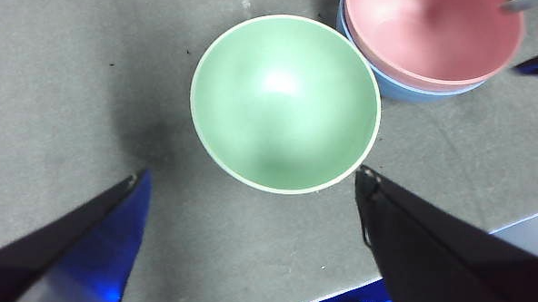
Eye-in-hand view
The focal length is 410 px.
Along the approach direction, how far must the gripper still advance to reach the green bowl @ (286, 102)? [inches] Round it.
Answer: For the fingertips to be even with the green bowl @ (286, 102), the arm must advance 10in.
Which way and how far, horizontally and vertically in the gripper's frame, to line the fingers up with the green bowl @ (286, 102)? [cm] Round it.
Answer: The alignment correction needed for the green bowl @ (286, 102) in gripper coordinates is 3cm right and 7cm down.
